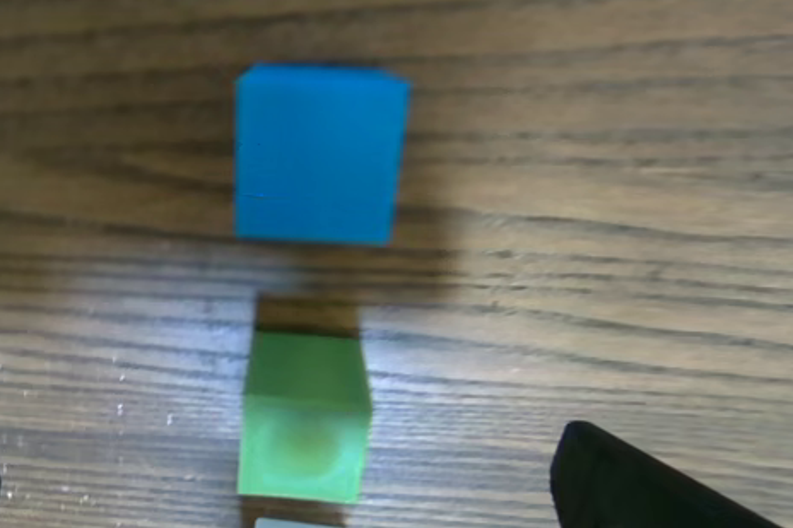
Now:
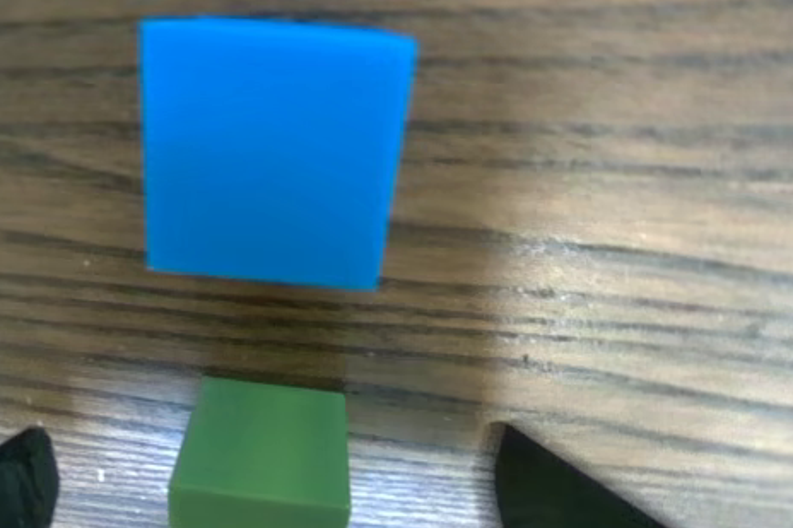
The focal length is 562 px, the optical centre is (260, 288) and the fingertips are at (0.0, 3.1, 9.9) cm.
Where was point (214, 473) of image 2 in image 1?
[276, 389]
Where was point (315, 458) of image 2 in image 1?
[345, 381]
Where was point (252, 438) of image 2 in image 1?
[298, 368]
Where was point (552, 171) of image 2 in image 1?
[503, 165]
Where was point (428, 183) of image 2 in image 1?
[415, 176]
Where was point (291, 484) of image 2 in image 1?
[330, 394]
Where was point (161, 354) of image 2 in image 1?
[221, 315]
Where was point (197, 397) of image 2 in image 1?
[250, 348]
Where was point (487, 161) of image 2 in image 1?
[457, 159]
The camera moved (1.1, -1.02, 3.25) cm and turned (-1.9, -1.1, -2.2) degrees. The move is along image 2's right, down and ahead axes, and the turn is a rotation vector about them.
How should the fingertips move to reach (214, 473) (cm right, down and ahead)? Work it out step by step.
Match in image 1: (276, 389)
Lens distortion: small
Corrected for the turn = (276, 389) rotated by (1.9, 1.1, 2.2) degrees = (283, 371)
Parallax in y = 371 - 473 = -102 px
Pixels from centre = 371 - 288 = 83 px
Depth = (focal length * move down - pixels from centre * move ahead) / parallax = (562 * (-1.02) - 83 * 3.25) / (-102) = (-573.24 - 269.75) / (-102) = -842.99 / (-102) = 8.3 cm
Right of the camera = (x - centre x) * depth / focal length = (214 - 260) * 8.3 / 562 = -0.7 cm
Down from the camera = (y - centre y) * depth / focal length = (473 - 288) * 8.3 / 562 = 2.7 cm
From the fingertips = (right, down, depth) - fingertips = (-0.7, 2.7, 8.3) - (0.0, 3.1, 9.9) = (-0.7, -0.4, -1.6) cm
Between the fingers? maybe
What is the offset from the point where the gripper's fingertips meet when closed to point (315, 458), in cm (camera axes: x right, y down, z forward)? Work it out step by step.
Match in image 1: (345, 381)
Lens distortion: small
Corrected for the turn = (345, 381) rotated by (1.9, 1.1, 2.2) degrees = (352, 366)
Parallax in y = 366 - 458 = -92 px
Pixels from centre = 366 - 288 = 78 px
Depth = (focal length * move down - pixels from centre * move ahead) / parallax = (562 * (-1.02) - 78 * 3.25) / (-92) = (-573.24 - 253.5) / (-92) = -826.74 / (-92) = 9.0 cm
Right of the camera = (x - centre x) * depth / focal length = (315 - 260) * 9.0 / 562 = 0.9 cm
Down from the camera = (y - centre y) * depth / focal length = (458 - 288) * 9.0 / 562 = 2.7 cm
From the fingertips = (right, down, depth) - fingertips = (0.9, 2.7, 9.0) - (0.0, 3.1, 9.9) = (0.9, -0.4, -0.9) cm
Between the fingers? yes
